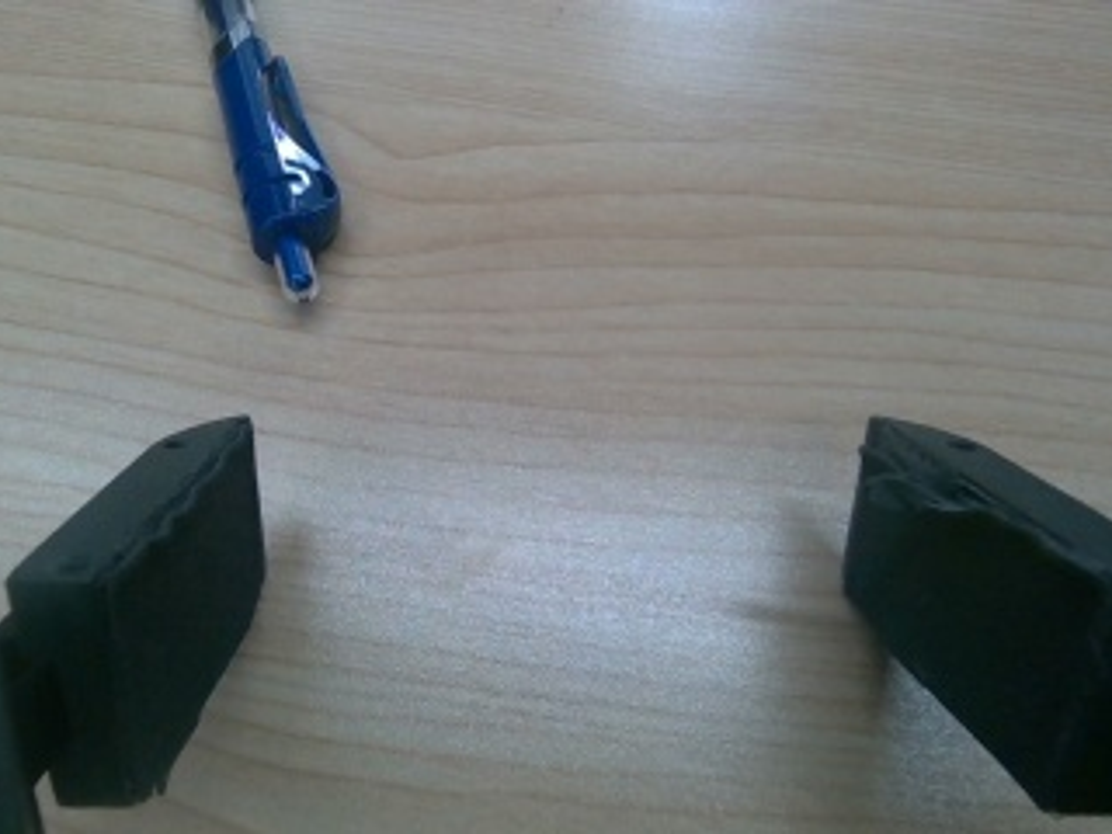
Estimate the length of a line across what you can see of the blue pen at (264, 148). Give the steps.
True size ≈ 1.3 cm
Edges: (235, 155), (310, 138)
Size in the image = √((310 − 235)² + (155 − 138)²) = 77 px
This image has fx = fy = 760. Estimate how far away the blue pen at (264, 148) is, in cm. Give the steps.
Depth = focal length × true size ÷ size in the image = 760 × 1.3 ÷ 77 = 12.8 cm
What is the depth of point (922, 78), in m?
0.151
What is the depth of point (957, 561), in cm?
7.1
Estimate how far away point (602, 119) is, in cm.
14.6
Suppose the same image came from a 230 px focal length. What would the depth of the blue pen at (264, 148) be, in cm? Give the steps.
Depth = focal length × true size ÷ size in the image = 230 × 1.3 ÷ 77 = 3.9 cm
